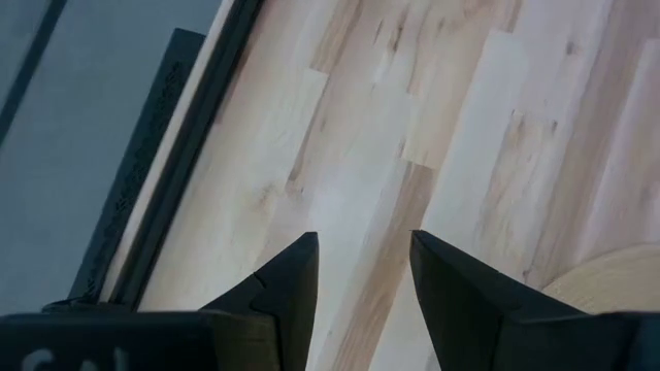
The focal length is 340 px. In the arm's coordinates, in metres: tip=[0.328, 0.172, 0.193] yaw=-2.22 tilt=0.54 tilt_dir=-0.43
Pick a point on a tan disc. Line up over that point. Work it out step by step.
Tan disc: at (613, 283)
Spot straight below the gripper: (374, 248)
Gap right in the picture: about 0.196 m
Gap up in the picture: about -0.030 m
Picture right, in the arm's axes = (cos(yaw), sin(yaw)) = (cos(-2.22), sin(-2.22)) = (-0.605, -0.797)
Picture up, in the arm's axes = (-sin(yaw), cos(yaw)) = (0.797, -0.605)
Move = gap right * picture right + gap up * picture up = 0.196 * (-0.605, -0.797) + (-0.030) * (0.797, -0.605) = (-0.142, -0.138) m
Goal = tip + move = (0.328, 0.172) + (-0.142, -0.138) = (0.186, 0.034) m
Length of the move = sqrt((-0.142)^2 + (-0.138)^2) = 0.198 m
Lined up already (within 0.02 m)? 0.198 >= 0.02, so no
